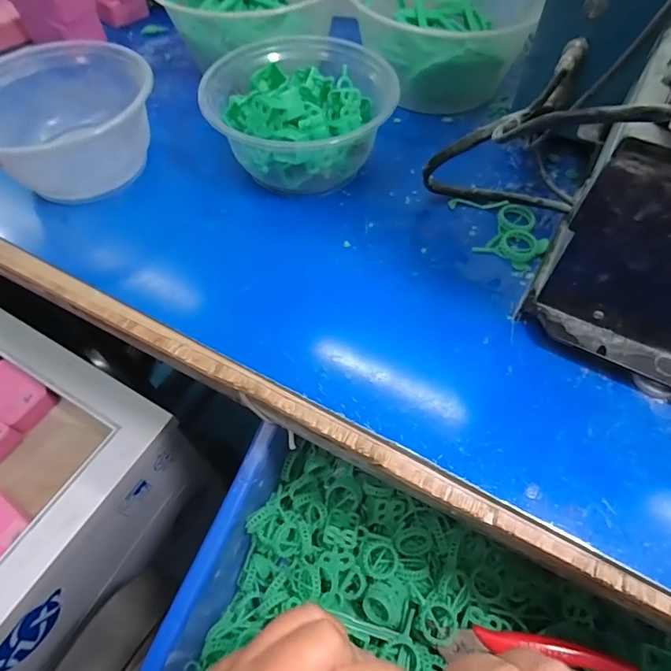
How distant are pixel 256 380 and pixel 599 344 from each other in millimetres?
193

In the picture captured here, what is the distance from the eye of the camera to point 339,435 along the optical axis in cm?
24.8

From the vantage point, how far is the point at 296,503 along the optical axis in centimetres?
34.4

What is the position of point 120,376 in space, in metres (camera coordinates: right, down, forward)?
(-0.452, 0.087, 0.963)

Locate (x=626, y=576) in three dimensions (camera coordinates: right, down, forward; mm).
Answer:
(133, 110, 209)

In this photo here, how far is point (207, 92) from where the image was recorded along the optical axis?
0.318 m

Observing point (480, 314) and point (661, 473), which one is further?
point (480, 314)

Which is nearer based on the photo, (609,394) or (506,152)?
(609,394)

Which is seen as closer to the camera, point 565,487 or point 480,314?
point 565,487

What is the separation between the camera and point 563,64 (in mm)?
289

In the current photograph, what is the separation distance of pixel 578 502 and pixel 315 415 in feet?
0.454

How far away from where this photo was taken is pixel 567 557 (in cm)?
21.4

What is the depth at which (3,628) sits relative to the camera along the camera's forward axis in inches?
13.17

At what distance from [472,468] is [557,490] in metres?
0.042

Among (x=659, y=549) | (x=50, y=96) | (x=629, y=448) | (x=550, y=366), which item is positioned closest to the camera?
(x=659, y=549)

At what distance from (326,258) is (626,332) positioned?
7.23 inches

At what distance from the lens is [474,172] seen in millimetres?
357

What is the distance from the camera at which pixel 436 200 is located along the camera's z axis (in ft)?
1.106

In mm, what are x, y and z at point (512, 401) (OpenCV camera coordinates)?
(97, 36, 252)

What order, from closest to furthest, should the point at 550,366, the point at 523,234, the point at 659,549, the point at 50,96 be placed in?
the point at 659,549 → the point at 550,366 → the point at 523,234 → the point at 50,96

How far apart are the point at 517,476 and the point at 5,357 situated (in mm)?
492

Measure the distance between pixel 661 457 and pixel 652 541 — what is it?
4.4cm

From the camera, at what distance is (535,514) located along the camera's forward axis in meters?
0.221
